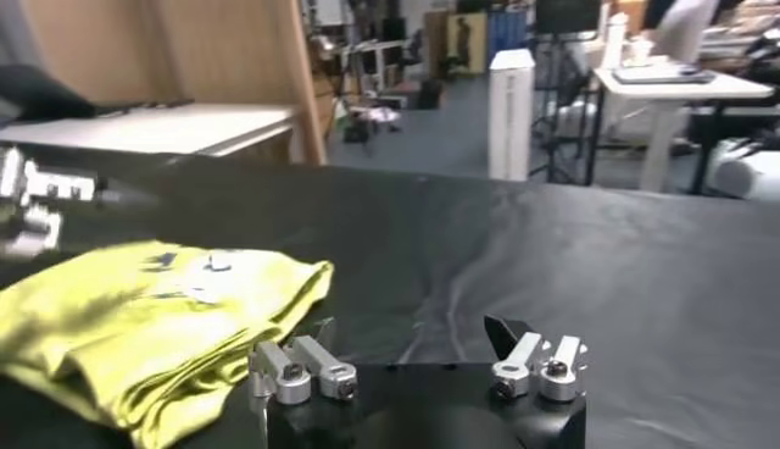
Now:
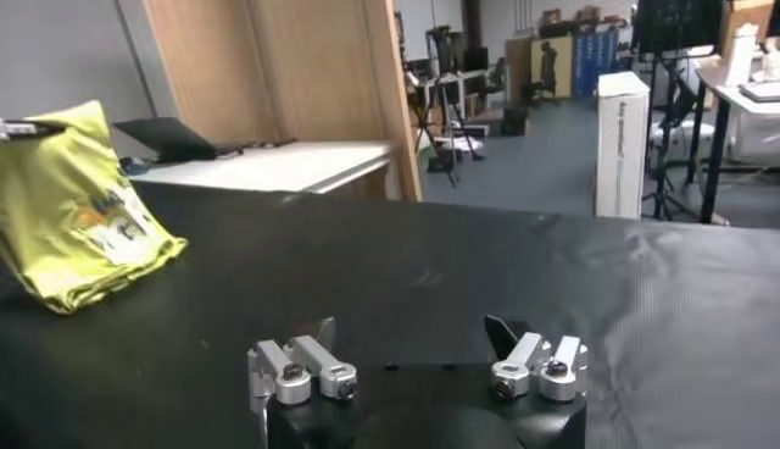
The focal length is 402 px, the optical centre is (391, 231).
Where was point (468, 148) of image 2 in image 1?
[384, 119]
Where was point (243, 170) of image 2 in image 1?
[128, 130]
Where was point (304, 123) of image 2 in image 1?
[203, 84]
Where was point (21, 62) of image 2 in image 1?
out of view
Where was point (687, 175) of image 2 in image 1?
[577, 150]
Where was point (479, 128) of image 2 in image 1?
[395, 99]
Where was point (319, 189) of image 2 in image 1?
[215, 152]
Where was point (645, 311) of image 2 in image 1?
[492, 257]
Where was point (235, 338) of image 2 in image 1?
hidden
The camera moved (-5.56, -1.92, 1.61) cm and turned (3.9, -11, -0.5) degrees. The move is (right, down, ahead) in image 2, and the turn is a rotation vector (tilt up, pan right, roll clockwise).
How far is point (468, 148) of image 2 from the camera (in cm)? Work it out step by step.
Same point in image 1: (384, 119)
Lens distortion: small
Without the rotation = (384, 119) rotated by (-3.9, 11, 0.5) degrees = (462, 147)
Parallax in x = 462 - 468 = -6 px, too small to triangulate
Depth by eye ≈ 427.3 cm
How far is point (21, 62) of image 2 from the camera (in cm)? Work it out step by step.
Same point in image 1: out of view, so can't triangulate
Depth by eye ≈ 281.7 cm
